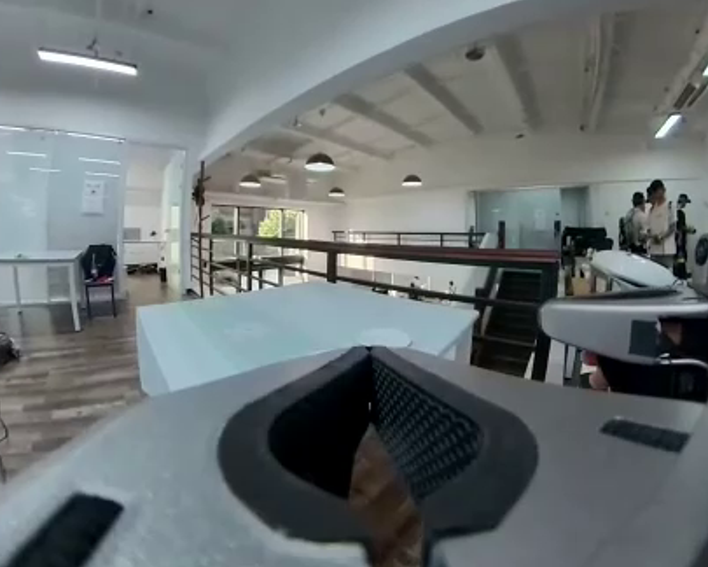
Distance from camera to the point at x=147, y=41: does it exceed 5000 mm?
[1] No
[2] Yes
[1]
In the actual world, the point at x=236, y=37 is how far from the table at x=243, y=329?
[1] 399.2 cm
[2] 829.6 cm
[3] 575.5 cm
[1]
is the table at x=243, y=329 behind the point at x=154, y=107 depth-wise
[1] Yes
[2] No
[2]
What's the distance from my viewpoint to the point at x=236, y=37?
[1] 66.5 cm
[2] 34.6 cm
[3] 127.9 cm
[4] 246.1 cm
[4]
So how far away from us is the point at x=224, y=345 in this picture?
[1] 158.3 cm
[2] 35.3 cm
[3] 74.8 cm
[3]
